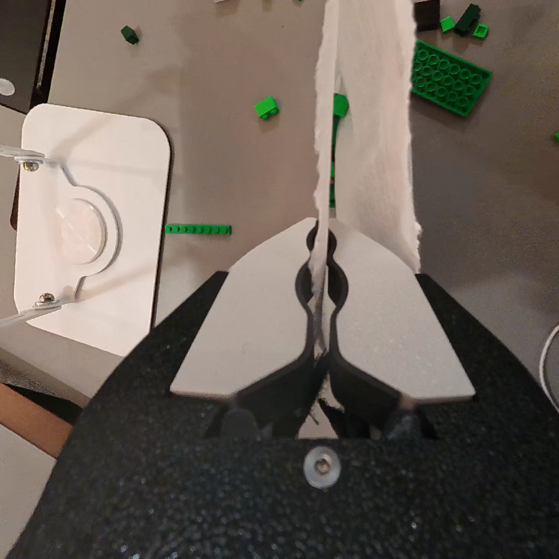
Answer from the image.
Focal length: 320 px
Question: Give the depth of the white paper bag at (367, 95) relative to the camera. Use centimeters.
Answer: Around 9.3 cm

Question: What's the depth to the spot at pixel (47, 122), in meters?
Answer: Around 0.324 m

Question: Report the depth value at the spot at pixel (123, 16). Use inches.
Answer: Around 10.9 in

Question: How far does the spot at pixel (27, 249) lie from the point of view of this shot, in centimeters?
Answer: Around 36.3 cm

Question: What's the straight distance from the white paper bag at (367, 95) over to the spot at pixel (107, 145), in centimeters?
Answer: Around 28.9 cm

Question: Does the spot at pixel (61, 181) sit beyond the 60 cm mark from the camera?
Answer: No

